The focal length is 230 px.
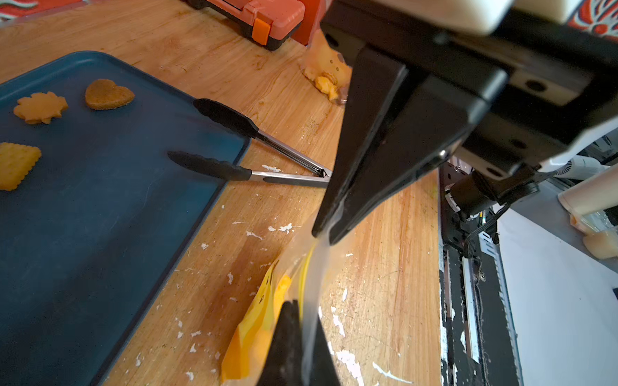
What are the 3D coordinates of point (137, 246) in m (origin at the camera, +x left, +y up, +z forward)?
(0.173, -0.050, 0.235)

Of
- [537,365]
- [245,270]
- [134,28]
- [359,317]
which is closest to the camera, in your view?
[245,270]

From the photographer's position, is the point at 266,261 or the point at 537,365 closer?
the point at 266,261

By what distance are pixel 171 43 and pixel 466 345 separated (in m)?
0.641

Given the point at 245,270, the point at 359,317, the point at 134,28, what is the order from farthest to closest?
the point at 134,28 > the point at 359,317 > the point at 245,270

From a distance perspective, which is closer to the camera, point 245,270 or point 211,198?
point 245,270

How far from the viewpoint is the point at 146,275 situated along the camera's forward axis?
22.7cm

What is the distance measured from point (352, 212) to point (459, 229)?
15.55 inches

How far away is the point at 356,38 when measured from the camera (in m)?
0.096

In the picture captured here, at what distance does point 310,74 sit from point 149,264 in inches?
17.35

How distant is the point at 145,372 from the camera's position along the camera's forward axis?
19.9 cm

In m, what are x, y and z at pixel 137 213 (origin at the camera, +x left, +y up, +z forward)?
(0.184, -0.020, 0.249)

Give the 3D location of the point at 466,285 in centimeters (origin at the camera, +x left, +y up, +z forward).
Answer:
(-24.0, -13.2, 37.4)

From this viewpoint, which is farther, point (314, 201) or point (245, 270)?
point (314, 201)

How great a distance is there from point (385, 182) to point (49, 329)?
0.275 metres

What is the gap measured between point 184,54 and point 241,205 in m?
0.302

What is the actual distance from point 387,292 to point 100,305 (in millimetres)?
308

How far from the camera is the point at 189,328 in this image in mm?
224

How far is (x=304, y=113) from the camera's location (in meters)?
0.442

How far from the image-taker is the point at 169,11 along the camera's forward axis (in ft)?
1.478

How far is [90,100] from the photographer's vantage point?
0.925ft

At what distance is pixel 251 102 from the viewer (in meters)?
0.406

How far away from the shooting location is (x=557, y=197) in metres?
0.629
